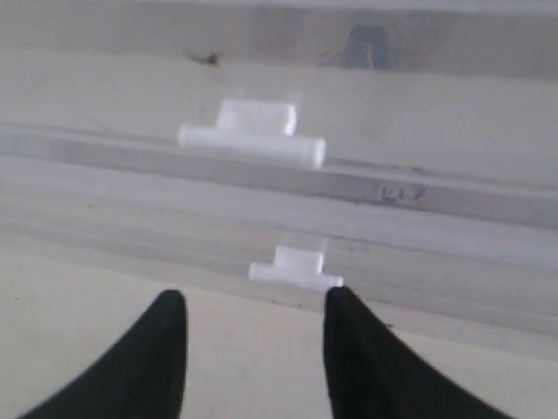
Quick one: the spot at 450,363 or the spot at 501,261, which is farther out from the camera?
[A] the spot at 501,261 [B] the spot at 450,363
=> B
I'd like the distance from the camera to the spot at 240,121.
[A] 17.5 centimeters [B] 10.1 centimeters [C] 5.9 centimeters
=> B
Tell me which of the spot at 298,331 and the spot at 175,319 is more distant from the lens.
[A] the spot at 175,319 [B] the spot at 298,331
=> B
Tell me how far into the scene the spot at 89,327 sits, measured from the camera.
[A] 35.9 centimeters [B] 20.6 centimeters
=> B
Between the spot at 505,281 and the spot at 89,327, how far is it?
[A] 15.3 centimeters [B] 22.3 centimeters [C] 10.5 centimeters [D] 32.5 centimeters
=> A
What's the depth to the spot at 505,281?
[A] 18.0 centimeters [B] 28.3 centimeters [C] 44.6 centimeters [D] 70.1 centimeters
=> A
